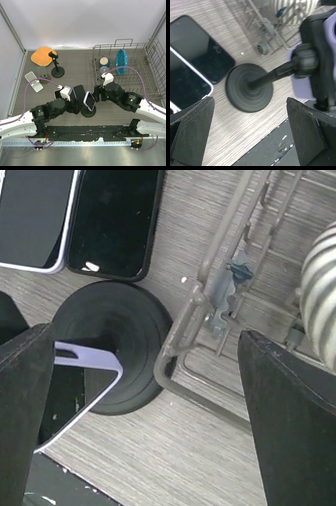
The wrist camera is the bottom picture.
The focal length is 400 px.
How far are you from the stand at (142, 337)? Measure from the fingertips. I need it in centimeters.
17.0 cm.
